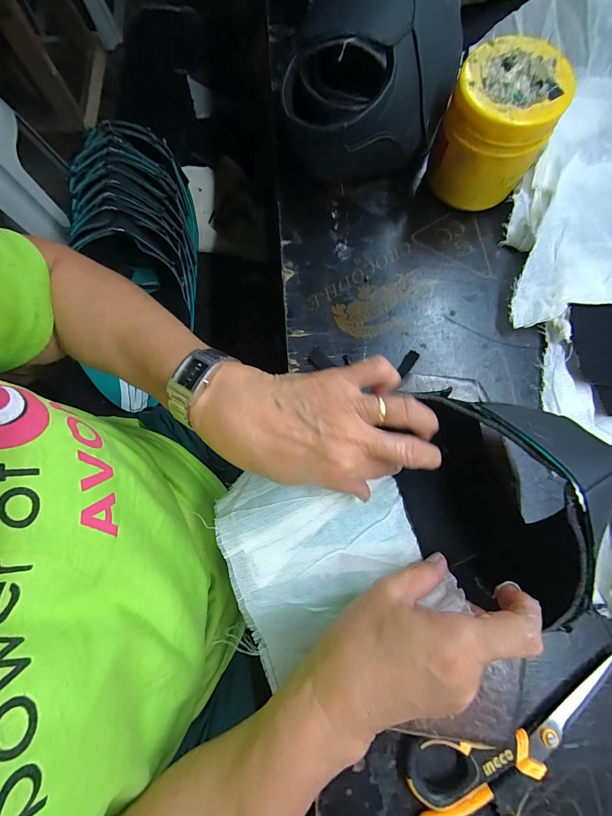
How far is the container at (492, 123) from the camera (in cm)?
32.0
